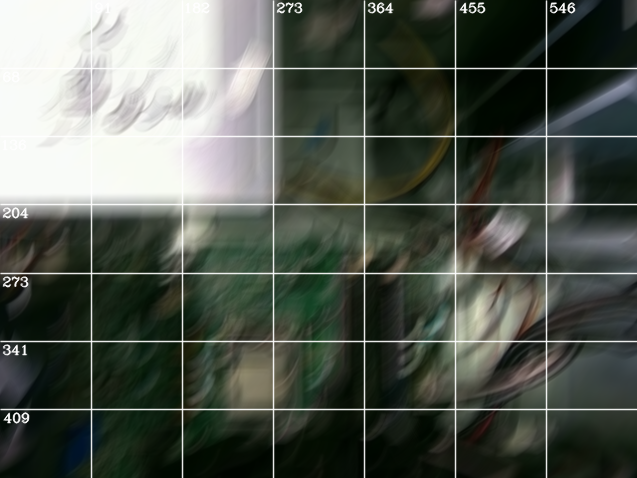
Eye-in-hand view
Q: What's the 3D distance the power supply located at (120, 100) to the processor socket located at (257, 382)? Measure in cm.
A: 18.4
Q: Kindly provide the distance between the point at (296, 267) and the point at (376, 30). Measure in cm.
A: 15.0
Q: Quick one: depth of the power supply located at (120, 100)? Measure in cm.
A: 10.7
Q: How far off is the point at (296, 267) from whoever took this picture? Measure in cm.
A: 24.0
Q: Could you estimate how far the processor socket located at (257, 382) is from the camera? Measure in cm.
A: 24.2
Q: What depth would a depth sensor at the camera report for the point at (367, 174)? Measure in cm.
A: 25.8
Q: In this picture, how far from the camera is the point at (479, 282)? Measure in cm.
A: 25.8
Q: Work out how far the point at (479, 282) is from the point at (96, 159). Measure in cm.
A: 23.0
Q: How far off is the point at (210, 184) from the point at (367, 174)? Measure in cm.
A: 16.5
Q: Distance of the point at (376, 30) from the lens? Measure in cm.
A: 11.4
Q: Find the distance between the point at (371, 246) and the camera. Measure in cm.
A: 24.8
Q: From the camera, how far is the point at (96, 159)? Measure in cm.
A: 10.7
